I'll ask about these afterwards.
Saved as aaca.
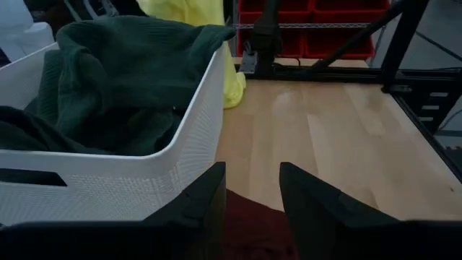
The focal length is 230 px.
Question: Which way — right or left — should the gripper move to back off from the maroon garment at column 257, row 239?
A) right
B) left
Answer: B

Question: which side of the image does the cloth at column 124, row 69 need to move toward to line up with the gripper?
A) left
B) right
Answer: B

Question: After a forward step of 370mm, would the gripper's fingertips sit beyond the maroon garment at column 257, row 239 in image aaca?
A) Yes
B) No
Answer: A

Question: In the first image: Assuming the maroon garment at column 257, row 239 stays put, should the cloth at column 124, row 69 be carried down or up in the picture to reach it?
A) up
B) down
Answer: B

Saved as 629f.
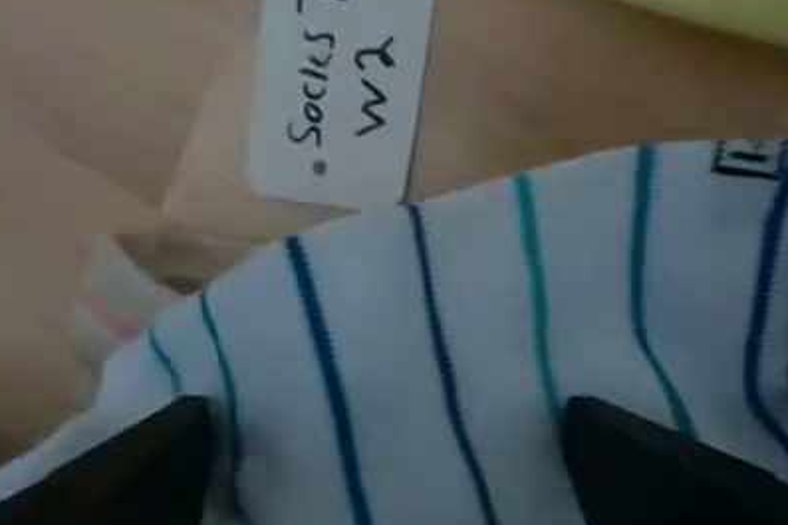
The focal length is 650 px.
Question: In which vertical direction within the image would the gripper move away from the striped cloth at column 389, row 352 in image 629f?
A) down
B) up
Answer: A

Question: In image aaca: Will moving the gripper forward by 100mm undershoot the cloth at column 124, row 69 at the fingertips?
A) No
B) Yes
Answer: B

